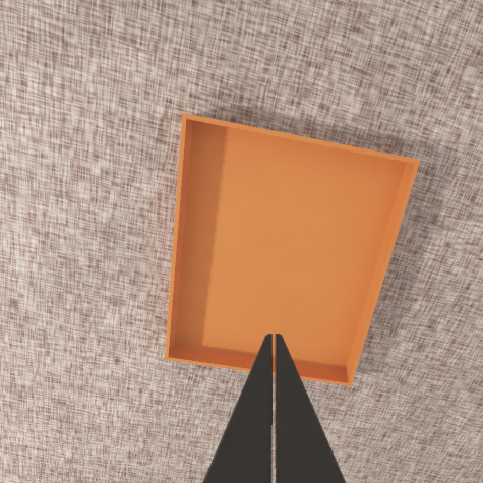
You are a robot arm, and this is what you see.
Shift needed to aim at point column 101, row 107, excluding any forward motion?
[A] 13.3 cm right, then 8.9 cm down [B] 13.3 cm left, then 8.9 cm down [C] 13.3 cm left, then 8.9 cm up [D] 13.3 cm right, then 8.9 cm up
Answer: [C] 13.3 cm left, then 8.9 cm up
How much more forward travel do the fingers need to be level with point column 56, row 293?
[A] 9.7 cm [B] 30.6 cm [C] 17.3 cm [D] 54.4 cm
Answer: [C] 17.3 cm
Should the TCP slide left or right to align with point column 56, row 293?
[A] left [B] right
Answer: [A] left
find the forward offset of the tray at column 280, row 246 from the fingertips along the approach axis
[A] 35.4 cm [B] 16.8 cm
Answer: [B] 16.8 cm
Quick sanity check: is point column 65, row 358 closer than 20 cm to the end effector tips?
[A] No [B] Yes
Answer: [A] No
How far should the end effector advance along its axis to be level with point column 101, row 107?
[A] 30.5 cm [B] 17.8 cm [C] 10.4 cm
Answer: [B] 17.8 cm
